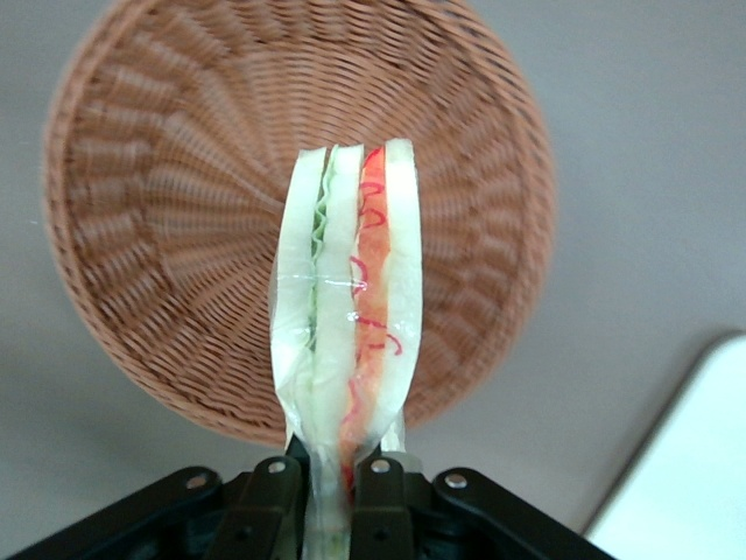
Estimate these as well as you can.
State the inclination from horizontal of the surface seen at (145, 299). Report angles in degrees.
around 59 deg

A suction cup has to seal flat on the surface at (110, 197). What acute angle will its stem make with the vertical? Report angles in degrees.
around 60 deg

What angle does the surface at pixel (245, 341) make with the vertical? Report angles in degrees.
around 82 deg

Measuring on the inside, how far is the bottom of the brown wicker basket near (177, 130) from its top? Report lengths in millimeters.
around 49 millimetres

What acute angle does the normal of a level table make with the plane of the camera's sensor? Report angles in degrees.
around 74 deg

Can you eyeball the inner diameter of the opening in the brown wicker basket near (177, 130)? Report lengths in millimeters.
around 276 millimetres

